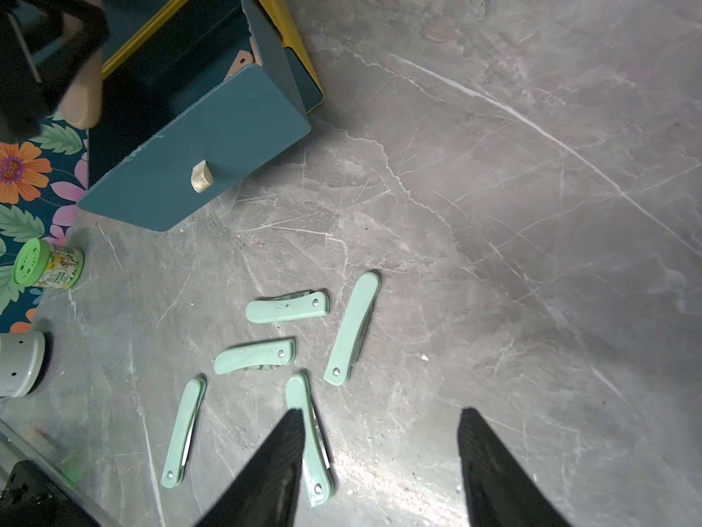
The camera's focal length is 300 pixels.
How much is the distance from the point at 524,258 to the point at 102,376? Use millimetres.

Approximately 519 mm.

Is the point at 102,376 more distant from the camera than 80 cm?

No.

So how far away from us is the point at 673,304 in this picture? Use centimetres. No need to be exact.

Approximately 18 cm.

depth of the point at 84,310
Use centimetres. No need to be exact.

Approximately 47 cm.

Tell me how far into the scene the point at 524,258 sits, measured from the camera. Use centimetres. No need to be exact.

Approximately 22 cm.

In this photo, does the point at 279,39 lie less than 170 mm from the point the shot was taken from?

No.

